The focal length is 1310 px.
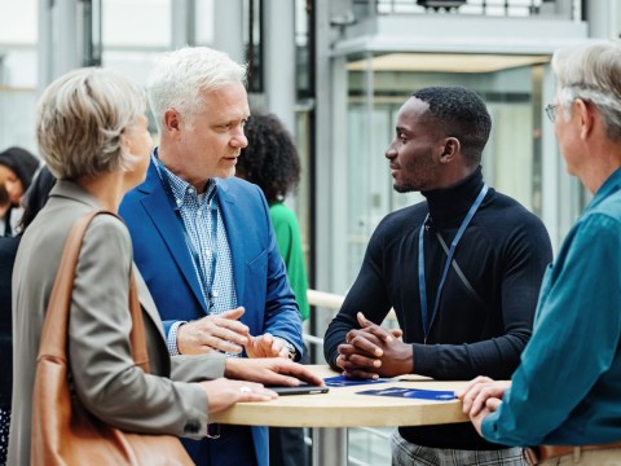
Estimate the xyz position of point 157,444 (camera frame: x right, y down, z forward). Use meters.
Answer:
(-0.26, 0.37, 2.25)

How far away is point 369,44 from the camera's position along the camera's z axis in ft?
30.9

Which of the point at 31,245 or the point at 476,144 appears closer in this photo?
the point at 31,245

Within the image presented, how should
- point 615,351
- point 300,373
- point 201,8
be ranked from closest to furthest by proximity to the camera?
point 615,351, point 300,373, point 201,8

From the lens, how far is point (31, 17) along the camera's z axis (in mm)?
15014

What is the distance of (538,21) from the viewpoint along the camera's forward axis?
31.6ft

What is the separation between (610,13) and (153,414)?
27.0ft

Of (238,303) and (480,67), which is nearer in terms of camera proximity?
(238,303)

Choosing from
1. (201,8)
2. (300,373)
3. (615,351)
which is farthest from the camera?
(201,8)

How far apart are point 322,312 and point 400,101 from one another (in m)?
1.68

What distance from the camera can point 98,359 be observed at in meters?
2.16

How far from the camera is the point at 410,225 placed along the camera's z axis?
3092 mm

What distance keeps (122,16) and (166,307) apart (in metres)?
8.23

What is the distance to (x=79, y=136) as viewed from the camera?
2.31 m

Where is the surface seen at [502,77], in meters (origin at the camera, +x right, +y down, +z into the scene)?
(1.43, -1.16, 9.71)

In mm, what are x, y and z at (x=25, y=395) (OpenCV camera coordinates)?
(-493, 281, 2254)

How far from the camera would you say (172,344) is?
2.75 metres

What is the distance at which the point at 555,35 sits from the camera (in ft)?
31.5

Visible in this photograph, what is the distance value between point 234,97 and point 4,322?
1.83 metres

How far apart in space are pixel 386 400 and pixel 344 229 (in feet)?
24.9

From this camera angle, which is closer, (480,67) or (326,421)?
(326,421)

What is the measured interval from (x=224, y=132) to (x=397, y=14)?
676 cm

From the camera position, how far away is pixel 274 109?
370 inches
